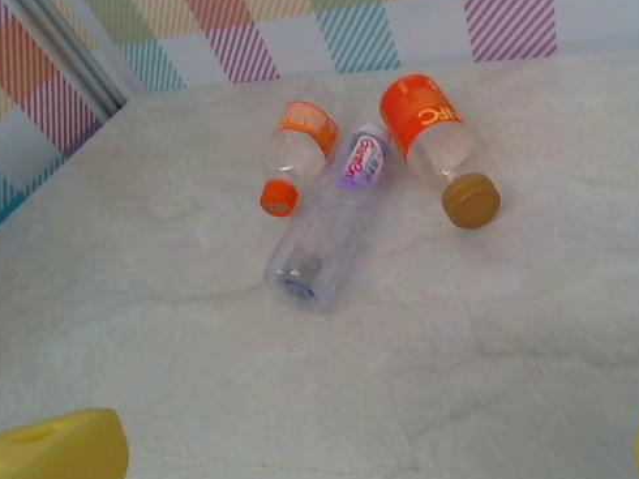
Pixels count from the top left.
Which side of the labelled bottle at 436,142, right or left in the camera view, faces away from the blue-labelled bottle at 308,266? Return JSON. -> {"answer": "right"}
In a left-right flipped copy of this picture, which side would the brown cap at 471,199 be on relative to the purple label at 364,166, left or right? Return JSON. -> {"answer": "left"}
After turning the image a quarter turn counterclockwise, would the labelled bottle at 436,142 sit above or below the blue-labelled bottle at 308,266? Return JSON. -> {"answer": "above"}
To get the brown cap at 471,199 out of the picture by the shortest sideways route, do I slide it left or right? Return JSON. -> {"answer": "right"}
